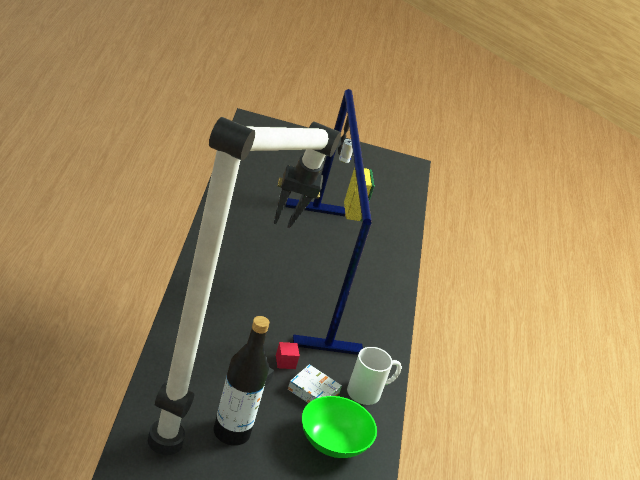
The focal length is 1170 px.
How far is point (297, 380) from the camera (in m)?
2.481
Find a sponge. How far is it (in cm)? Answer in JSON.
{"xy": [354, 195], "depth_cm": 259.0}
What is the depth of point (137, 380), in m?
2.412
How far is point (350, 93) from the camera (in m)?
2.815
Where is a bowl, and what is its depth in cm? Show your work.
Location: (338, 426)
Edges: (303, 427), (375, 427)
Size in pixels = 375 - 303 = 72 px
Physical size ≈ 14.8 cm
Depth = focal length · physical size / size in pixels = 1170 · 14.8 / 72 = 240.5 cm
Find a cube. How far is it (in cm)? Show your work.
Location: (287, 355)
Edges: (288, 343), (288, 368)
Size in pixels = 368 - 343 = 25 px
Physical size ≈ 5.4 cm
Depth = focal length · physical size / size in pixels = 1170 · 5.4 / 25 = 252.7 cm
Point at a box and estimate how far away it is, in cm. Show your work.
Location: (313, 385)
Edges: (296, 375), (326, 395)
Size in pixels = √((326 - 296)² + (395 - 375)²) = 36 px
Physical size ≈ 8.0 cm
Depth = focal length · physical size / size in pixels = 1170 · 8.0 / 36 = 260.0 cm
